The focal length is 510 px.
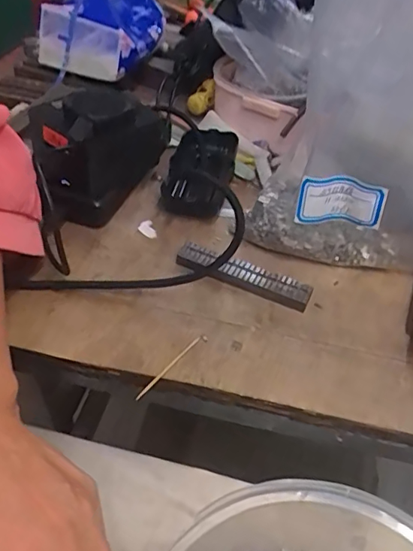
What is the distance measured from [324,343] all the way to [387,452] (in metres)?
0.088

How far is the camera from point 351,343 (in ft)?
1.077

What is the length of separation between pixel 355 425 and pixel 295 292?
0.097 meters

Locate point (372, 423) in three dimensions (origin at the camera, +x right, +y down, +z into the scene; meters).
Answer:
(0.095, 0.085, 0.294)

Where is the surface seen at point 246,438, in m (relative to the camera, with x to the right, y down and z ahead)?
(0.030, 0.123, 0.389)

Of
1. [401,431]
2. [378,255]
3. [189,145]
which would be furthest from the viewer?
[189,145]

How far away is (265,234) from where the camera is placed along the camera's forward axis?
0.380 metres

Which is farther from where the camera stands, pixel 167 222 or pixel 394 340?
pixel 167 222

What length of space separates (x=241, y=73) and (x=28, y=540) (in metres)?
0.411

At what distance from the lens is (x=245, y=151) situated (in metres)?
0.464

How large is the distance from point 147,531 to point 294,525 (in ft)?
0.257

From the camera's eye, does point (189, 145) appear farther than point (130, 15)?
No

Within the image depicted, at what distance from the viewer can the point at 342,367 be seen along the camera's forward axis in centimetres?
31.7

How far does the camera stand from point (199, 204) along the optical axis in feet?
1.314

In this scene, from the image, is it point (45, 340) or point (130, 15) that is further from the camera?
point (130, 15)

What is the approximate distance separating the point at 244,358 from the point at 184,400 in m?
0.058

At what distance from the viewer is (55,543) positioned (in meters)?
0.203

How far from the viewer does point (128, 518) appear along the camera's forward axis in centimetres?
26.9

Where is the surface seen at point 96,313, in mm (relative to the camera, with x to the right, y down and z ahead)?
(-72, 25, 336)

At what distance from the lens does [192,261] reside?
0.367 m

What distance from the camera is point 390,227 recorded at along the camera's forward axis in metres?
0.399

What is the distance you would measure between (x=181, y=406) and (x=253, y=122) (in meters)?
0.254

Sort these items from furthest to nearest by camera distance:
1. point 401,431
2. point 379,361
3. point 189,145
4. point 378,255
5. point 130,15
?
point 130,15, point 189,145, point 378,255, point 379,361, point 401,431
